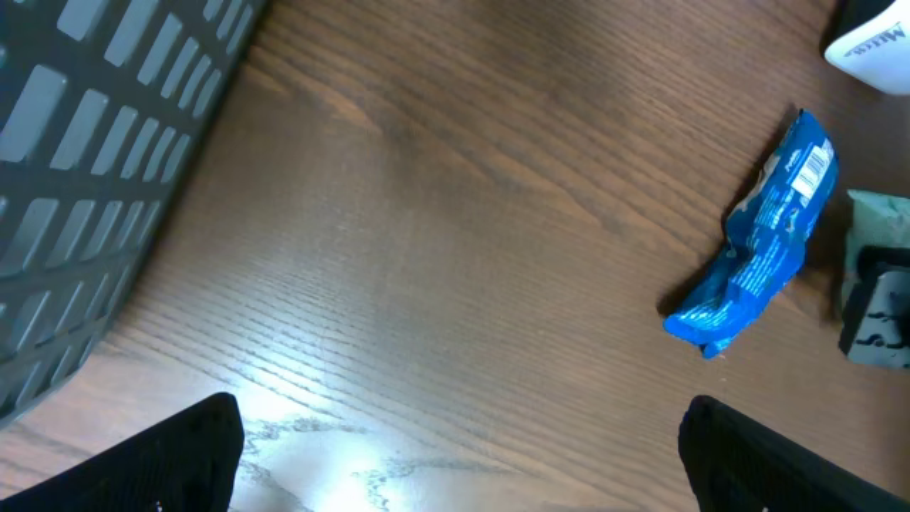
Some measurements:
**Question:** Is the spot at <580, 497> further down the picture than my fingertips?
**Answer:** yes

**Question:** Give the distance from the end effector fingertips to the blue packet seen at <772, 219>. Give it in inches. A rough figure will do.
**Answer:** 12 in

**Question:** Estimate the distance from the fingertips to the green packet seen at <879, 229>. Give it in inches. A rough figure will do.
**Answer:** 16 in

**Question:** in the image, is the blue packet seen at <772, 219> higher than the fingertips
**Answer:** yes

